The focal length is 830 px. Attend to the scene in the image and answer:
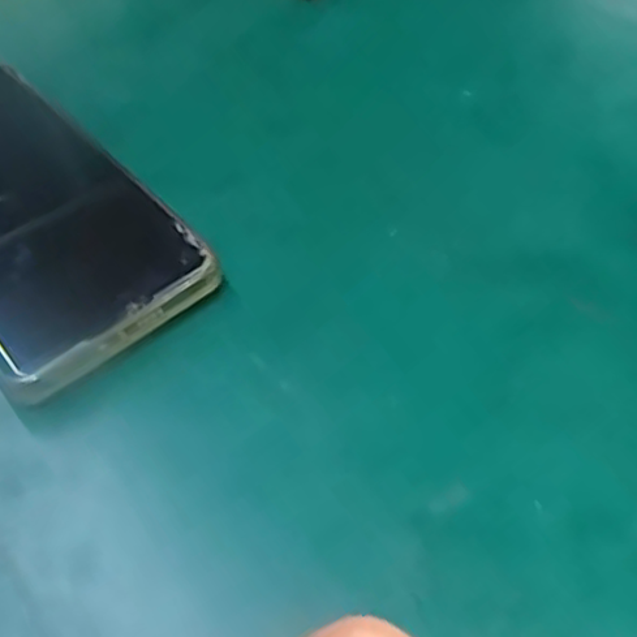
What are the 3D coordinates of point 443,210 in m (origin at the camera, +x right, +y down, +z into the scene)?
(0.043, -0.038, 0.294)

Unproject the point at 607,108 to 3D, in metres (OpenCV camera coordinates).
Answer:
(0.107, -0.078, 0.314)

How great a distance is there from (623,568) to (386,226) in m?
0.131

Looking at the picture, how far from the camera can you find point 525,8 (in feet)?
1.157

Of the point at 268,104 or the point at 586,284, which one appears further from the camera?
the point at 268,104

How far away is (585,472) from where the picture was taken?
0.226 m

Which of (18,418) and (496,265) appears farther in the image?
(496,265)

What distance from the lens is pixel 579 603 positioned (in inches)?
8.10

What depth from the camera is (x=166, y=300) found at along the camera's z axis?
25.2cm

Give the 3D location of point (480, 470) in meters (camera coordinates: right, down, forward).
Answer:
(0.042, 0.040, 0.226)

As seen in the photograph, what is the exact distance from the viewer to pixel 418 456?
0.230 metres

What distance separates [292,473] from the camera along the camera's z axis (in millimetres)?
226

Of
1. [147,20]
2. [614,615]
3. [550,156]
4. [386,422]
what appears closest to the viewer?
[614,615]

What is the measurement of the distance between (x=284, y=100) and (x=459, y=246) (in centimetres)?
10.3

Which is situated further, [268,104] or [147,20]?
[147,20]

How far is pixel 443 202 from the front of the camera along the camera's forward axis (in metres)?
0.296

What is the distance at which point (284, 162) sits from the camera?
307 millimetres

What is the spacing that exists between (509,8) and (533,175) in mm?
100

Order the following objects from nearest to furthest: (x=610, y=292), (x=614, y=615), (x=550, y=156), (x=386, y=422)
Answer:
(x=614, y=615), (x=386, y=422), (x=610, y=292), (x=550, y=156)

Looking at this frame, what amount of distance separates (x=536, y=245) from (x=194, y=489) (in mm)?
136

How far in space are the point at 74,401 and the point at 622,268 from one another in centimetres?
17.6

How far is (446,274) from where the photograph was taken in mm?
273

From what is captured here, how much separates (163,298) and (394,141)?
0.119 m
